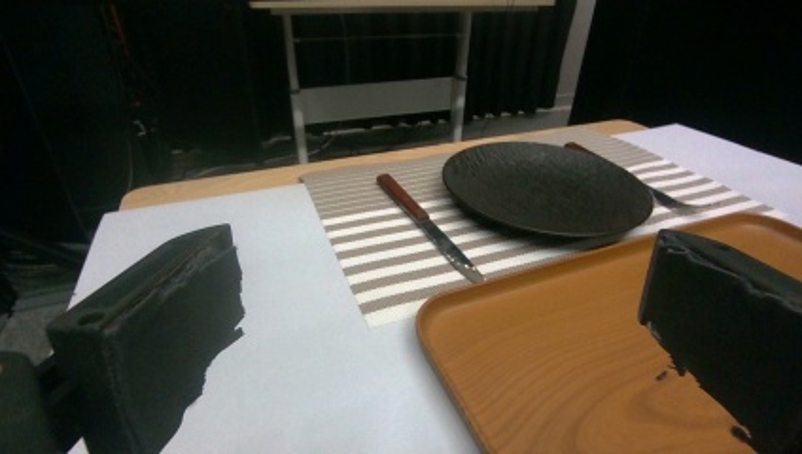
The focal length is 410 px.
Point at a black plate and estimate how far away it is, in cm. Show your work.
Location: (547, 188)
Edges: (447, 190), (649, 190)
Span in pixels = 649 − 447 = 202 px
True span ≈ 20.7 cm
Depth = focal length × true span / span in pixels = 410 × 20.7 / 202 = 42.0 cm
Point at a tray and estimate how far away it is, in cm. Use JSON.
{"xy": [558, 349], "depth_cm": 26.3}
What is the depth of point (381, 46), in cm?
193.7
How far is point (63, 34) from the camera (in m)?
1.139
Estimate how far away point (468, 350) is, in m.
0.260
